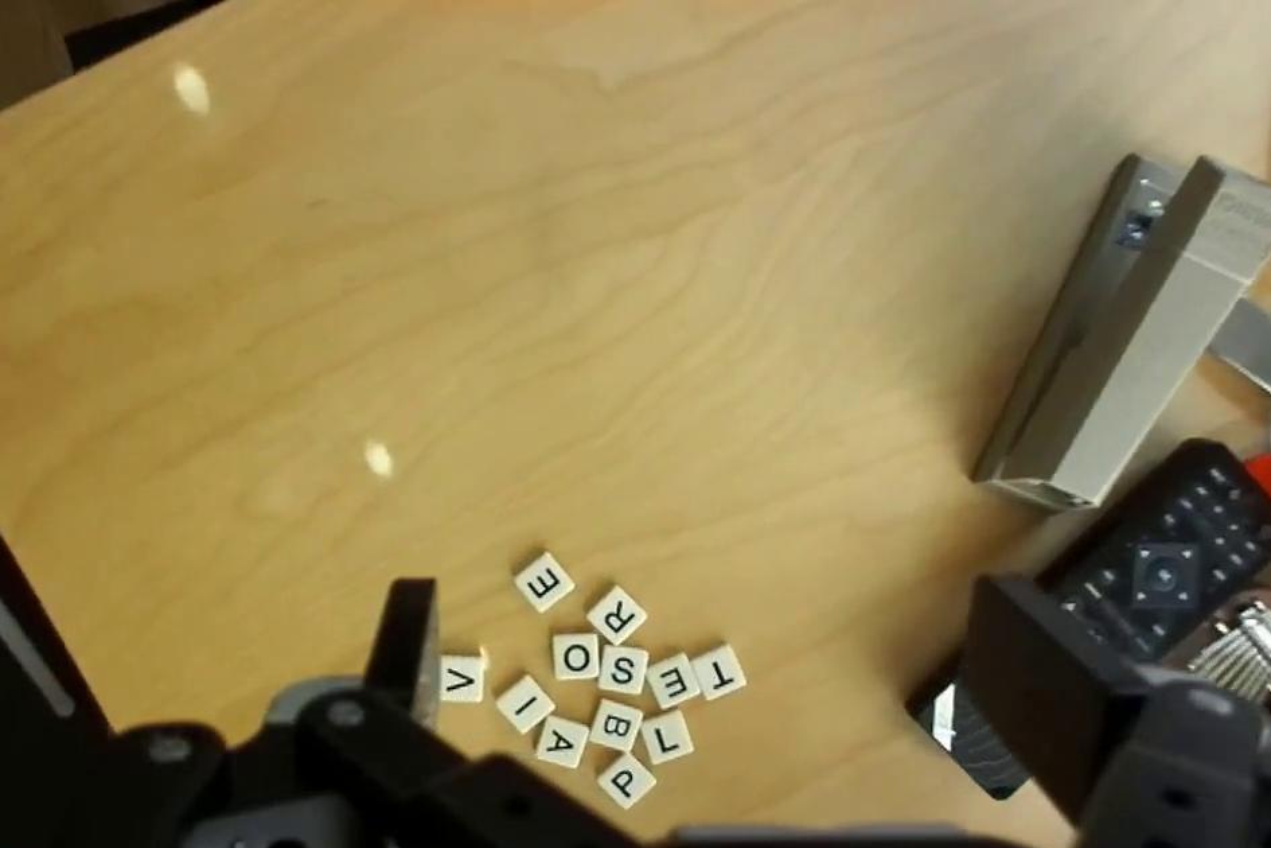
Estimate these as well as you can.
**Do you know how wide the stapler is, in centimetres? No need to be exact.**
Approx. 6 centimeters.

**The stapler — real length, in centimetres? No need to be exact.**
Approx. 14 centimeters.

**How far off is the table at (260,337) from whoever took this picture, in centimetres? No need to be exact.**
Approx. 39 centimeters.

